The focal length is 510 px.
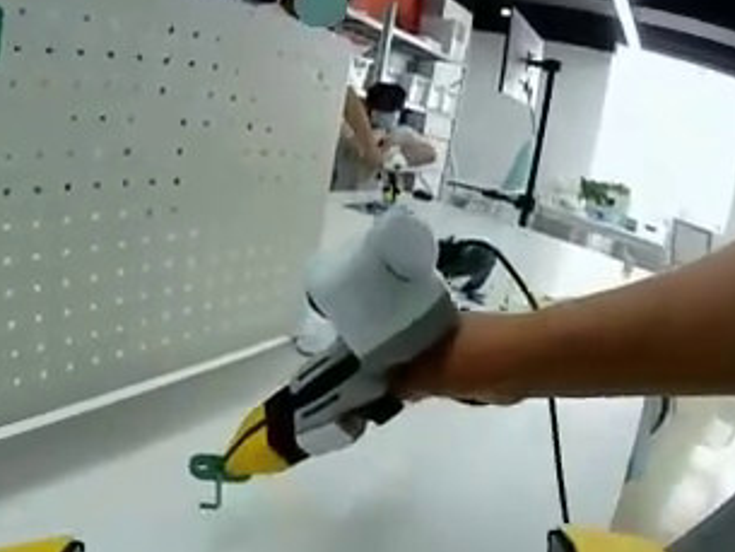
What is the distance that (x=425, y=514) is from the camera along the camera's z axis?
1.234ft

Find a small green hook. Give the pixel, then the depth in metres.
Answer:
(208,473), 0.319 metres

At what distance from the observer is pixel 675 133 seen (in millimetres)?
4640

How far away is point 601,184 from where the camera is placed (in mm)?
3769

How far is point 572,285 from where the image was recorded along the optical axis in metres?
1.218

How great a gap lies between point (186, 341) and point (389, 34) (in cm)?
349.8

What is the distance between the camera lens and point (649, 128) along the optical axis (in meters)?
4.764

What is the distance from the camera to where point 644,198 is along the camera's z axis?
487.4 cm

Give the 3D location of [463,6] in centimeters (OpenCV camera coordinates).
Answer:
(110.2, -290.4, 490.5)

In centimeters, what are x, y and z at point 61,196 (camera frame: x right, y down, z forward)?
(-22.5, -6.3, 32.8)

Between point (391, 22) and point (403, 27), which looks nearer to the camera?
point (391, 22)

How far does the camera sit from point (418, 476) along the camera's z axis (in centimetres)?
42.3

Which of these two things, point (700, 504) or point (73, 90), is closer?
point (73, 90)

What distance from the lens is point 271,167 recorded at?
1.660 ft

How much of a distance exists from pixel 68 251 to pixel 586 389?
14.78 inches

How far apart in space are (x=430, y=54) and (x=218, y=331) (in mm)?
4404

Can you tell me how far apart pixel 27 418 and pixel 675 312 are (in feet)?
1.555

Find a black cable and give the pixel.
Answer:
[557,437]

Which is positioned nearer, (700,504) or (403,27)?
(700,504)
